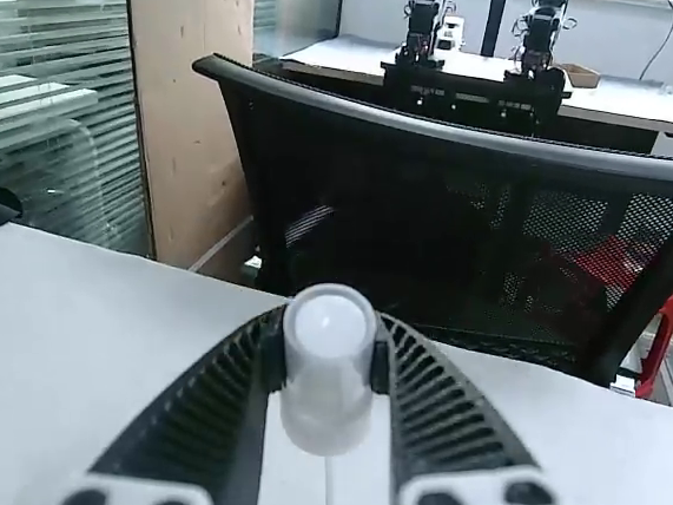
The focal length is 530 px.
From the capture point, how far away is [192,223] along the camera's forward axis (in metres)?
1.64

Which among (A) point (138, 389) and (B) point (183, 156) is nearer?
(A) point (138, 389)

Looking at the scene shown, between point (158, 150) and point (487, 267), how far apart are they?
1062mm

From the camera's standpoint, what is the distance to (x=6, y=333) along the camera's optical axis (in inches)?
17.33

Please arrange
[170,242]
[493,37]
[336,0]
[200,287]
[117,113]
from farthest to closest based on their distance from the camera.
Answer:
[336,0] > [493,37] > [170,242] > [117,113] > [200,287]

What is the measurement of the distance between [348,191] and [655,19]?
213.2 centimetres

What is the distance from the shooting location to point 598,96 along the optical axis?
77.41 inches

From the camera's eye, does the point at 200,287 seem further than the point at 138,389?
Yes

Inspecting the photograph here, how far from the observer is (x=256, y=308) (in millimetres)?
511

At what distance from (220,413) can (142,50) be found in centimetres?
130.9

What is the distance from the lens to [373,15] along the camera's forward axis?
8.147ft

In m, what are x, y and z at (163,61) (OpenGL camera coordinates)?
(-0.421, 0.463, -1.311)

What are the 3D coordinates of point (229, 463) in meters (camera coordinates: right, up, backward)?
(-0.017, -0.034, -0.085)

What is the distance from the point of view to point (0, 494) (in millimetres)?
314

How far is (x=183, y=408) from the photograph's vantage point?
9.5 cm

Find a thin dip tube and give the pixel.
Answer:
[330,490]

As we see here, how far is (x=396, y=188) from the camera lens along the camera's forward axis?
56.2 centimetres

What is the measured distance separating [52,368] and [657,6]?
8.078 feet
